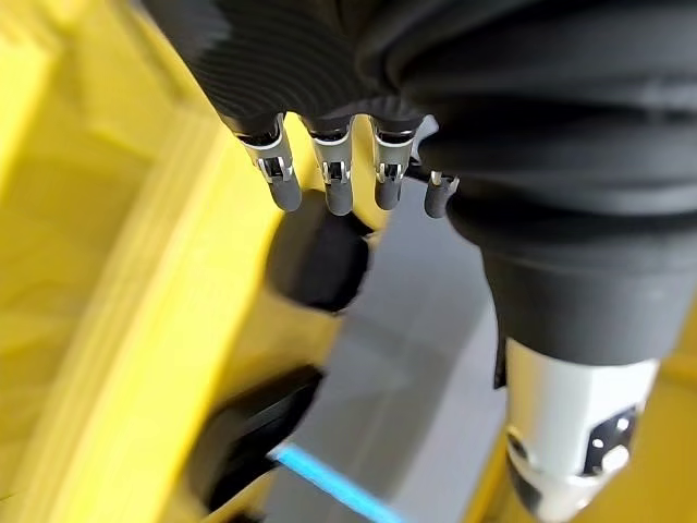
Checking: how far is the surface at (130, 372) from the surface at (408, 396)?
0.787 m.
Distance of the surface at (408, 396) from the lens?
0.939 m.
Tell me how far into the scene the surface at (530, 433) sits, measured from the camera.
0.070 m.
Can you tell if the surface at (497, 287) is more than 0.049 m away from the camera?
Yes.
